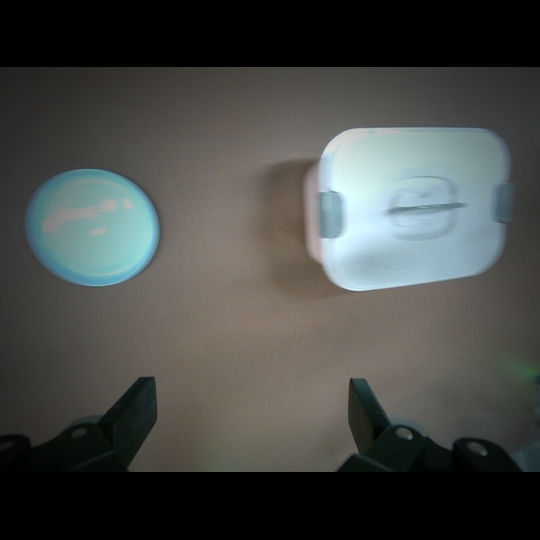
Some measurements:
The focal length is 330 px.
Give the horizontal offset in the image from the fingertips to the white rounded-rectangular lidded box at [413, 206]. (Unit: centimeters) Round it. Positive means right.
23
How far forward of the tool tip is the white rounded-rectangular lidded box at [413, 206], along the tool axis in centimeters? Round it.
35
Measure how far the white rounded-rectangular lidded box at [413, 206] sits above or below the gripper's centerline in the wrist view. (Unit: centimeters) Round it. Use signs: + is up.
13
